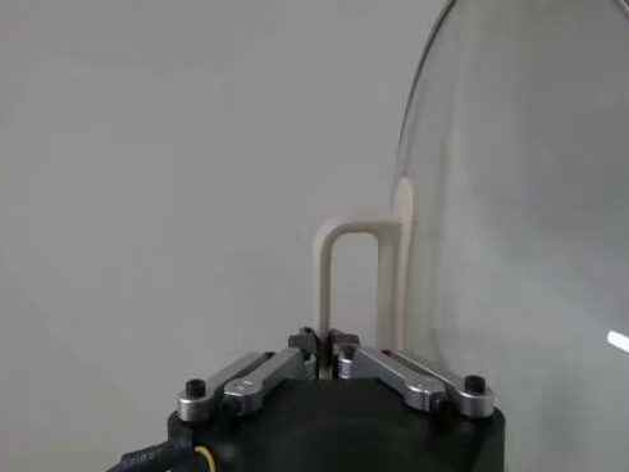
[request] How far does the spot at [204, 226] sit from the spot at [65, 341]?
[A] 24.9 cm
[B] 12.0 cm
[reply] A
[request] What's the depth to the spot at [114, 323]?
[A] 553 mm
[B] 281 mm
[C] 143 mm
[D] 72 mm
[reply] A
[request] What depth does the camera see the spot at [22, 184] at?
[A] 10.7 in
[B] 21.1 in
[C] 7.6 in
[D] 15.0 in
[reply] B
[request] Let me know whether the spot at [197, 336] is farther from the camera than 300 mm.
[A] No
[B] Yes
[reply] B
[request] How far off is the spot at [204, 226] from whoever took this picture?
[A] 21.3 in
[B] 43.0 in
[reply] A
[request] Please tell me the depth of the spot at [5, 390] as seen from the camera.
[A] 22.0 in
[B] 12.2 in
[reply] A
